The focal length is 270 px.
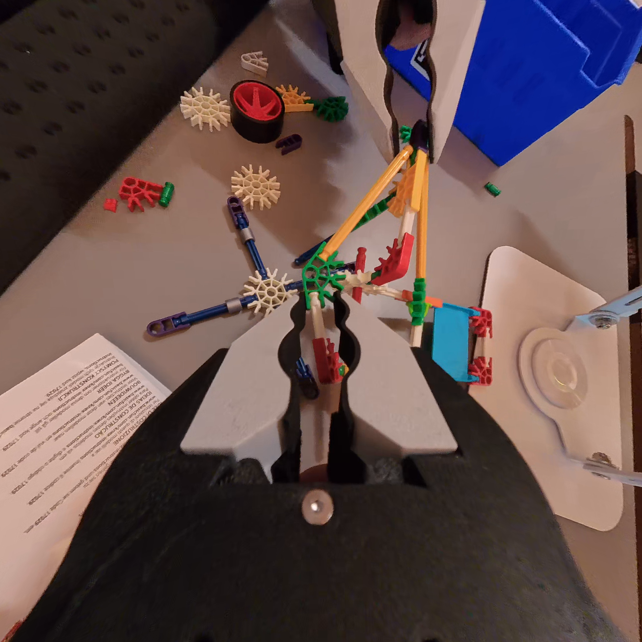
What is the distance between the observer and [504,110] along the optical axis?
10.50 inches

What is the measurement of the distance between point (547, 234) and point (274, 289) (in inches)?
12.54

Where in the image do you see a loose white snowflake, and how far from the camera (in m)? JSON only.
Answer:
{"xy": [255, 185], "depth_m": 0.215}

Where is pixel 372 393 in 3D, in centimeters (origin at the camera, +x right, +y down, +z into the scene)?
(1.5, 2.1, 7.7)

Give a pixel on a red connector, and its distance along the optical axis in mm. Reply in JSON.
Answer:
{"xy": [325, 357], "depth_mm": 135}

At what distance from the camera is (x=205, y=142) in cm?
21.5

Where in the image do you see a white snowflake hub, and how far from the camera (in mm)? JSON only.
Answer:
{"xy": [269, 290], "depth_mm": 197}

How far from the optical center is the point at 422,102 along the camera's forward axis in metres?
0.301

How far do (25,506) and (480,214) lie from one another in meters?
0.392

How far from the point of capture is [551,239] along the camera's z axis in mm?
303

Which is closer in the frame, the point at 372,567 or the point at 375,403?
the point at 372,567

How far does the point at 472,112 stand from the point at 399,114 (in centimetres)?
7.7

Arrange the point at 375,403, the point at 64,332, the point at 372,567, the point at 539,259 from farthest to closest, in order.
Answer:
the point at 539,259, the point at 64,332, the point at 375,403, the point at 372,567

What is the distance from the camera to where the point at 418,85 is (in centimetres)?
29.7

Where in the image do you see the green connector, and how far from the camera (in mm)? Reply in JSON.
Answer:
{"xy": [321, 276], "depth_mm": 141}

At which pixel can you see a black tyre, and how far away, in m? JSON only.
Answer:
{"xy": [256, 107], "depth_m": 0.224}

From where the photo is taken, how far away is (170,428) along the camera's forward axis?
0.067m

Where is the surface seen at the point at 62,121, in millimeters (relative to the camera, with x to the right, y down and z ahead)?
(-162, -125, 168)

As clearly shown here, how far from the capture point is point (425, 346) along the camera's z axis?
0.713ft

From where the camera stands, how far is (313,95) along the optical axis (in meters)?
0.259

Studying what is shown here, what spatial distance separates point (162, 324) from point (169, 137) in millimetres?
149

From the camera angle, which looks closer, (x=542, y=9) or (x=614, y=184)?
(x=542, y=9)

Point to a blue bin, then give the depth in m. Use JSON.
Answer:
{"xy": [538, 70], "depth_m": 0.232}
